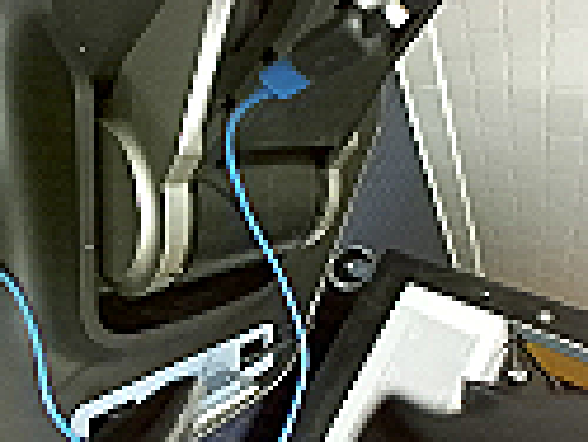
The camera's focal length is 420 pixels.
> What's the z-distance of point [162, 251] from the camera, in centimeters? Tell me briefly.
Point [162, 251] appears at a camera distance of 23.9 centimetres.
> What's the z-distance of point [176, 49] from the camera, in centimeters? Tell me briefly.
Point [176, 49] appears at a camera distance of 21.6 centimetres.
> What's the z-distance of point [251, 63] from the camera, in centimeters? Tell me briefly.
Point [251, 63] appears at a camera distance of 20.7 centimetres.
